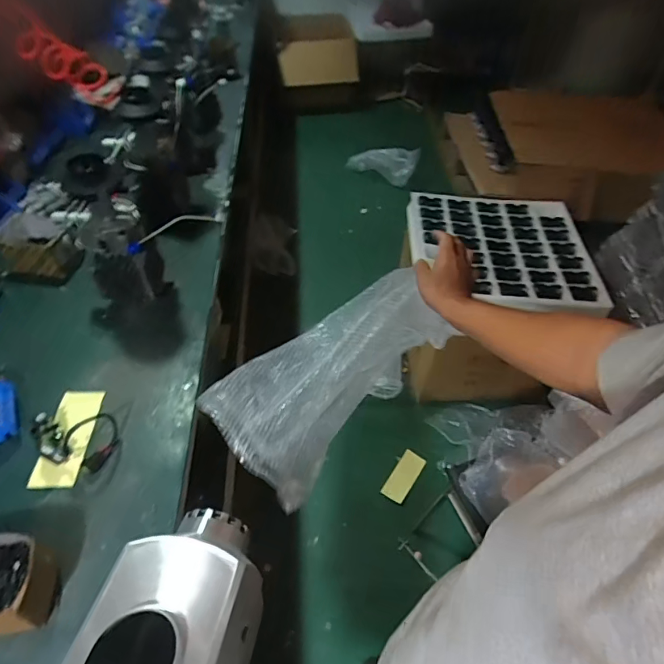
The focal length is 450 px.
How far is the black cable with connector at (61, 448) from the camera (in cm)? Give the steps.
Edge pixels: (34, 441), (120, 441)
Real size ≈ 15.1 cm
Size in pixels = 120 − 34 = 86 px
Depth = focal length × real size / size in pixels = 450 × 15.1 / 86 = 79.0 cm
